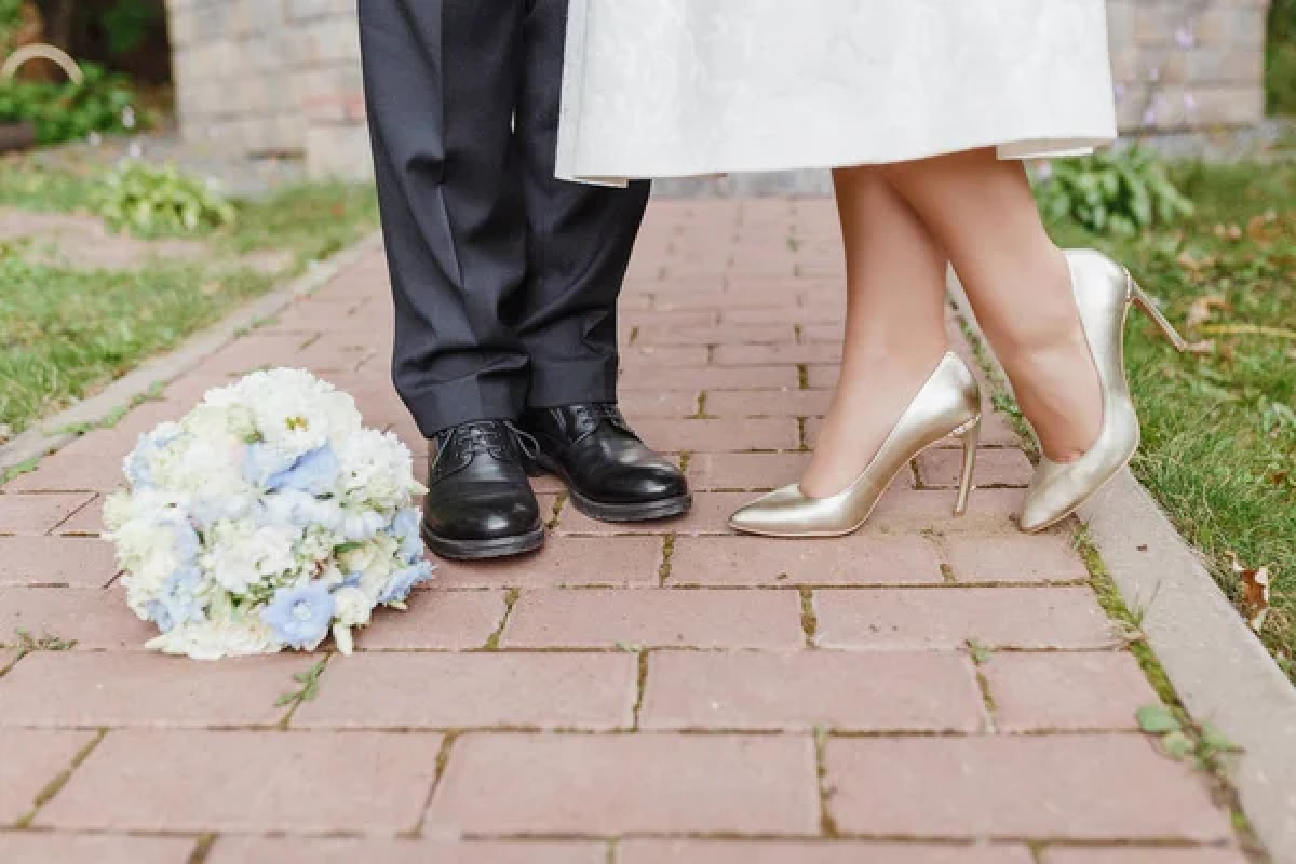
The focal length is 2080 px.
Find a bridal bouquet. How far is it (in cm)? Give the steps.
Position in the image: (264, 521)
Opposite edges: (117, 556), (415, 482)
Apparent size = √((415 - 117)² + (556 - 482)²) = 307 px
Actual size ≈ 20.5 cm
Depth = focal length · actual size / apparent size = 2080 · 20.5 / 307 = 138.9 cm
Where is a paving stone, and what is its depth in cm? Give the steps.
Position in the image: (249, 783)
Opposite edges: (42, 808), (430, 778)
Apparent size = √((430 - 42)² + (808 - 778)²) = 389 px
Actual size ≈ 22.8 cm
Depth = focal length · actual size / apparent size = 2080 · 22.8 / 389 = 121.9 cm
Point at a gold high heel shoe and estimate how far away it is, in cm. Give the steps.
Position in the image: (1117, 402)
Opposite edges: (1059, 521), (1122, 266)
Apparent size = √((1122 - 1059)² + (521 - 266)²) = 263 px
Actual size ≈ 18.5 cm
Depth = focal length · actual size / apparent size = 2080 · 18.5 / 263 = 146.3 cm
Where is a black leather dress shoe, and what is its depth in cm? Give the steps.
Position in the image: (605, 463)
Opposite edges: (525, 413), (683, 513)
Apparent size = √((683 - 525)² + (513 - 413)²) = 187 px
Actual size ≈ 14.1 cm
Depth = focal length · actual size / apparent size = 2080 · 14.1 / 187 = 156.8 cm
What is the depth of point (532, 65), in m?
1.592
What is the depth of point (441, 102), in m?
1.531
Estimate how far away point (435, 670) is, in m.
1.334
